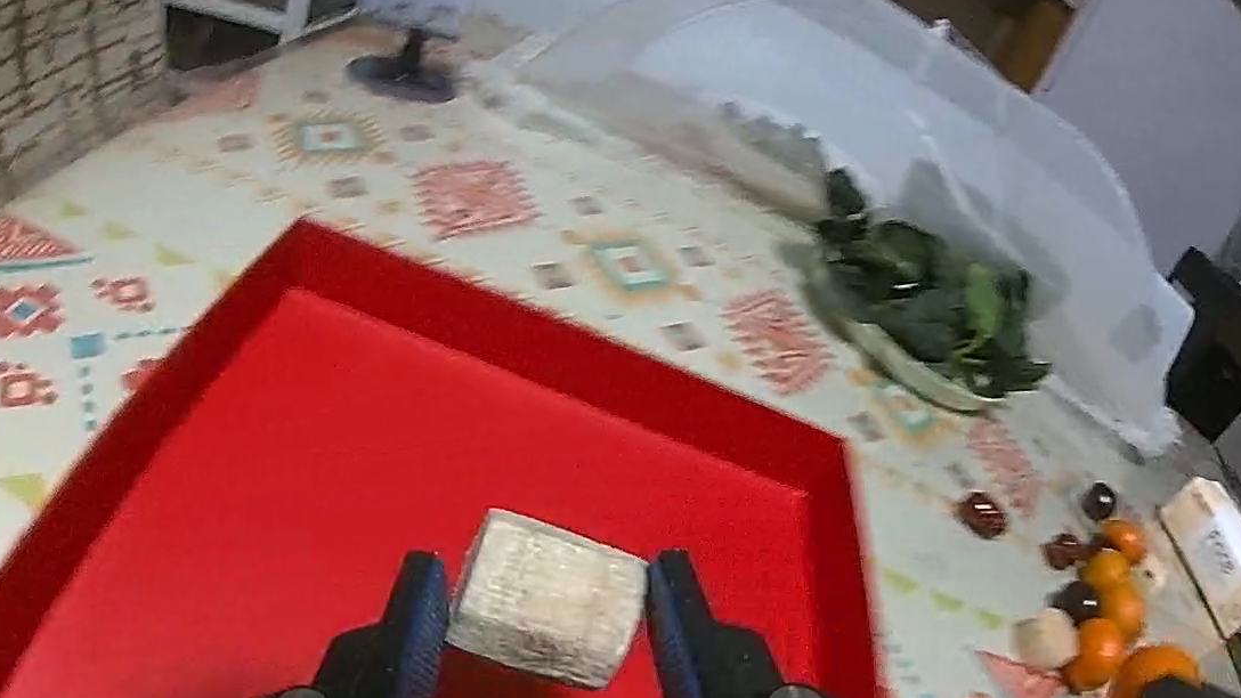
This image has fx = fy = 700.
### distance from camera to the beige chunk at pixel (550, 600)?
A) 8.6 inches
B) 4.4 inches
B

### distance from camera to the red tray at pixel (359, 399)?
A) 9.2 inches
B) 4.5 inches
A

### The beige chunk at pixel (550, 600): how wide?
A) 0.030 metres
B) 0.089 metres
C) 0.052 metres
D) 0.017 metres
A

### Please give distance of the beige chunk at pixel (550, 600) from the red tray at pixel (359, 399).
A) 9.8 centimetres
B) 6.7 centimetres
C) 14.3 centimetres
C

